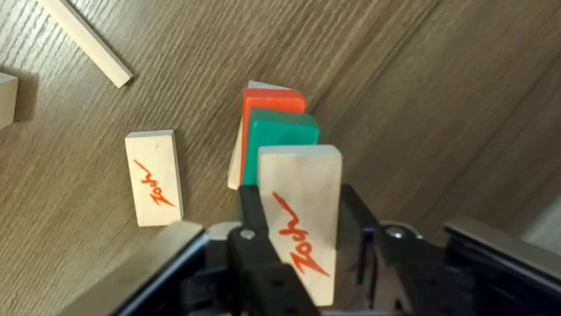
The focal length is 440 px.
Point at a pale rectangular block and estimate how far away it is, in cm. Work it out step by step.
Position in the image: (150, 145)
Opposite edges: (131, 181), (178, 175)
Size in pixels = sqrt((178 - 131)**2 + (181 - 175)**2) = 47 px
Real size ~ 2.9 cm
Distance = focal length * real size / size in pixels = 440 * 2.9 / 47 = 27.1 cm
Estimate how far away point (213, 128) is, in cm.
27.4
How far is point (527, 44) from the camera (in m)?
0.250
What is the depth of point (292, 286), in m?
0.096
